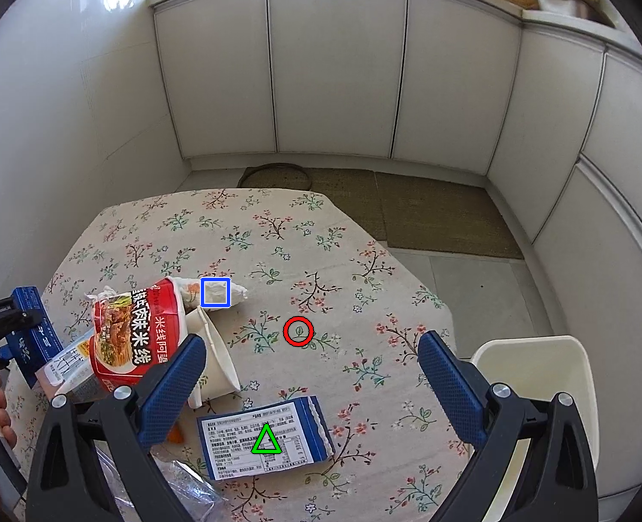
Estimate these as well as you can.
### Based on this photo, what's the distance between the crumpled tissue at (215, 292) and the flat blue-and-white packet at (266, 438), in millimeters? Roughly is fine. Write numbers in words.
One hundred forty-five millimetres.

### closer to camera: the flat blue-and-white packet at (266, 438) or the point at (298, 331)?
The flat blue-and-white packet at (266, 438).

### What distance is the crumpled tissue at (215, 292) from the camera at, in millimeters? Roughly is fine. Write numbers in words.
Two hundred forty-four millimetres.

